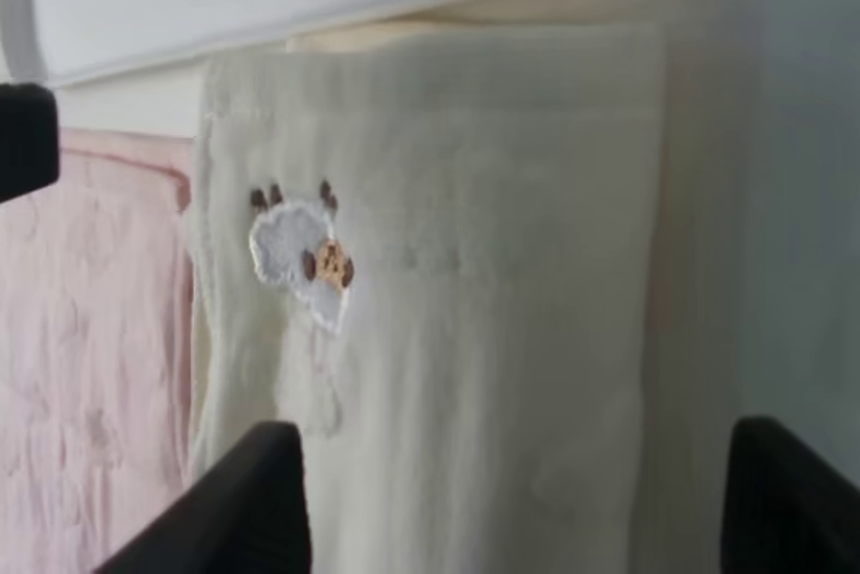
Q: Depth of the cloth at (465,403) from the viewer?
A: 0.170m
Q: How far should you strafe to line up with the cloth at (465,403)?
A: left 0.005m
